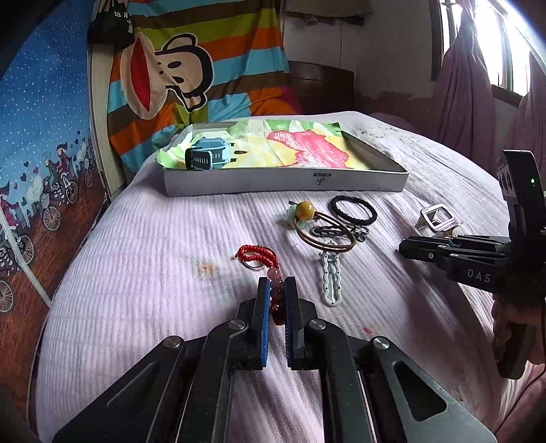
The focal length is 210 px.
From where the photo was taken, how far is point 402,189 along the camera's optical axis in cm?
28.4

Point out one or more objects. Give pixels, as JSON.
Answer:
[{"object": "red cord bracelet", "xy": [256, 255]}]

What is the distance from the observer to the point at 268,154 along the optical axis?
1.094 feet

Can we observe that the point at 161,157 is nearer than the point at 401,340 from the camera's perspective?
No

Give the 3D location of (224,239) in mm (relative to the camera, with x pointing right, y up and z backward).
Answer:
(-41, -8, -168)

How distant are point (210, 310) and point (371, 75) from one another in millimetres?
1966

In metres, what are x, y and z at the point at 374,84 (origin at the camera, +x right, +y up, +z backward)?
(0.826, 1.198, -1.274)

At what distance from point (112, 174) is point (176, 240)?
4.303ft

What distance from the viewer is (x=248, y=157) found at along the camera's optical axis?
315mm

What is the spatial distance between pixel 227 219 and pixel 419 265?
0.19 metres

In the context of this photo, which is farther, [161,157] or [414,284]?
[161,157]

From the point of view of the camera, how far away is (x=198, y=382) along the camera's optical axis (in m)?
0.04

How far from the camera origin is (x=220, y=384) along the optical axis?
45 mm

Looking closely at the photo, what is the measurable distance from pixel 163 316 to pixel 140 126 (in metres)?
1.29

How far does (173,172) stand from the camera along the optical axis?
195mm

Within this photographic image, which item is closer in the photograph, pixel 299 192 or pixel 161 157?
pixel 161 157

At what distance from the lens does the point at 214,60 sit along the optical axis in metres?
1.06

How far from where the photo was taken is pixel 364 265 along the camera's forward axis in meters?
0.16
